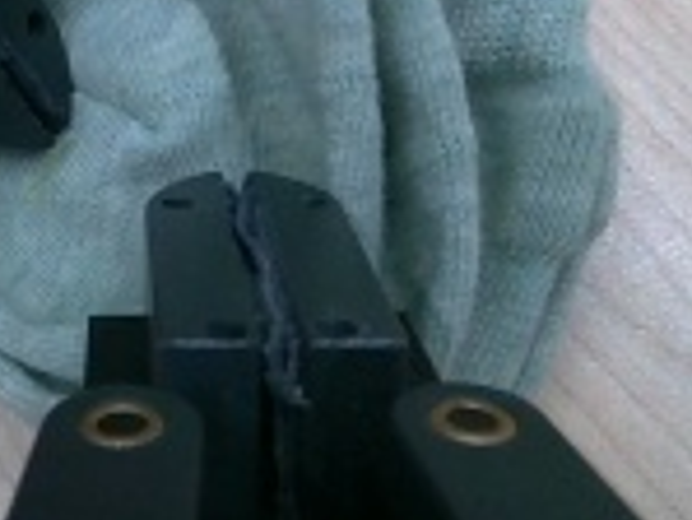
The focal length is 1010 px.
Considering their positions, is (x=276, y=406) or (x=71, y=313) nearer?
(x=276, y=406)

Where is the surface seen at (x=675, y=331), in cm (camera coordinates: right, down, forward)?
(3.8, 0.8, 12.9)

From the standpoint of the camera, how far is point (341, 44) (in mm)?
95

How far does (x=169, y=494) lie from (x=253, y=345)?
1.4cm

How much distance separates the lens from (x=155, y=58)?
9.8cm

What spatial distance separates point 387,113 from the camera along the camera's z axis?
10.0 cm

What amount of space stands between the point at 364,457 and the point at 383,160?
3.7 cm

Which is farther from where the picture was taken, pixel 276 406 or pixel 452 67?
pixel 452 67

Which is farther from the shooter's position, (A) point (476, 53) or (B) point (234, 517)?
(A) point (476, 53)

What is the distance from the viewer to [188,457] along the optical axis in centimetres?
6.2

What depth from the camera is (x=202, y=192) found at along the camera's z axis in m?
0.088

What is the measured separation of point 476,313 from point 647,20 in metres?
0.055

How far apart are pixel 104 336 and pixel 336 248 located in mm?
19

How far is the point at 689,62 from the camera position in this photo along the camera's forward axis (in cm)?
13.8

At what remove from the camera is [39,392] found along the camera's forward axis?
102mm

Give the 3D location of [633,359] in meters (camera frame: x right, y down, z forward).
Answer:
(0.033, 0.011, 0.127)

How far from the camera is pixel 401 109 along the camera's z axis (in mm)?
100

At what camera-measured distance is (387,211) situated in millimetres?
101

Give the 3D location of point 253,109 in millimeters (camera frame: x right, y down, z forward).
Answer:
(-9, -15, 100)

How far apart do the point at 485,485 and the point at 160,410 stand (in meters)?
0.020

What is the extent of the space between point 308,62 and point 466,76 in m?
0.018
